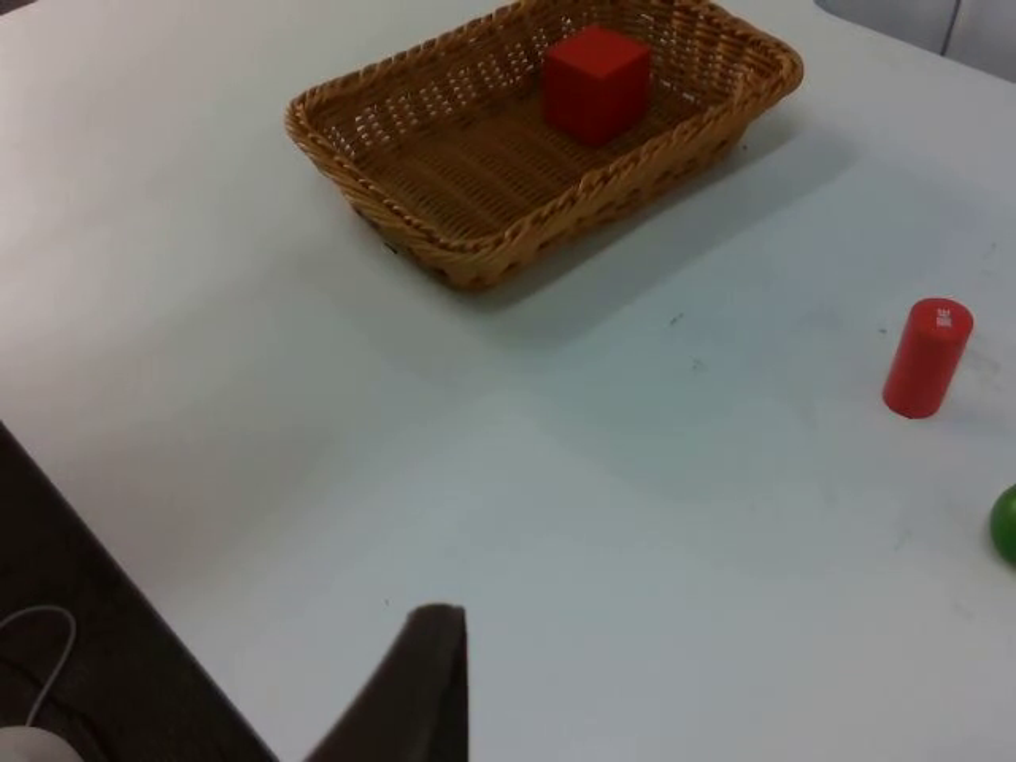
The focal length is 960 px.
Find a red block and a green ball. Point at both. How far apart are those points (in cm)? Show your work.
Red block: at (594, 70), depth ≈ 59.3 cm
Green ball: at (1004, 515), depth ≈ 42.2 cm
Offset across the image ≈ 29.9 cm
Depth offset = 59.3 − 42.2 = 17.1 cm
Total distance = √(offset across the image² + depth offset²) = √(29.9² + 17.1²) = 34.4 cm
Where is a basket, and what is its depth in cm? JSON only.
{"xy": [435, 142], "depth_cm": 64.0}
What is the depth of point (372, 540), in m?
0.452
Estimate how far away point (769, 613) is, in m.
0.420
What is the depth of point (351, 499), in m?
0.469
